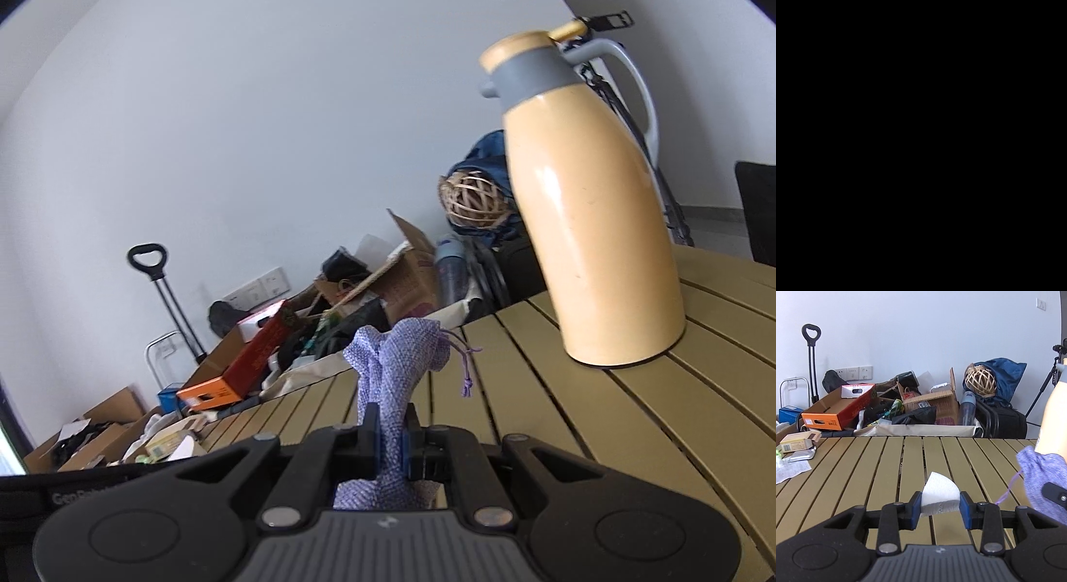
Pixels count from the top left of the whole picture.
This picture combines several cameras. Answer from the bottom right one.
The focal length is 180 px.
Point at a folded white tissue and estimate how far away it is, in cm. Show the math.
Pixel: (940, 494)
Endpoints: (939, 513), (941, 475)
Apparent size = √((941 - 939)² + (513 - 475)²) = 38 px
Real size ≈ 3.4 cm
Depth = focal length × real size / apparent size = 180 × 3.4 / 38 = 16.1 cm
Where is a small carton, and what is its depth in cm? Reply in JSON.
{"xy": [799, 441], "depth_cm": 44.9}
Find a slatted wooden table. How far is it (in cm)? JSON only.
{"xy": [870, 474], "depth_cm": 39.7}
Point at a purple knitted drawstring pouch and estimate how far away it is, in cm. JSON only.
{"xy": [1048, 478], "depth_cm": 18.8}
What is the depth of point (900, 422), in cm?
63.6
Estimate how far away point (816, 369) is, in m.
0.882
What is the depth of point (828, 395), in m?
0.749
